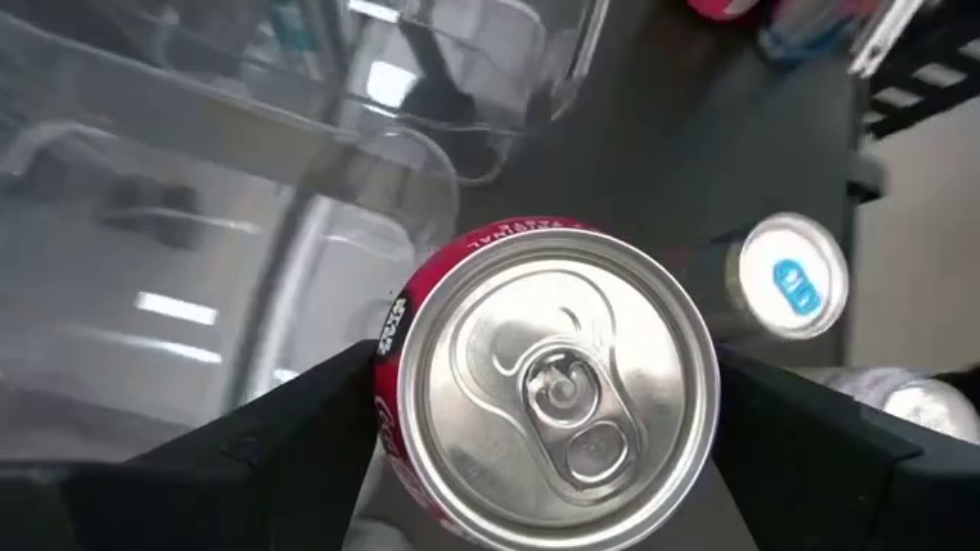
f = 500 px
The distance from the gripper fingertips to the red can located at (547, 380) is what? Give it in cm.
~2.7 cm
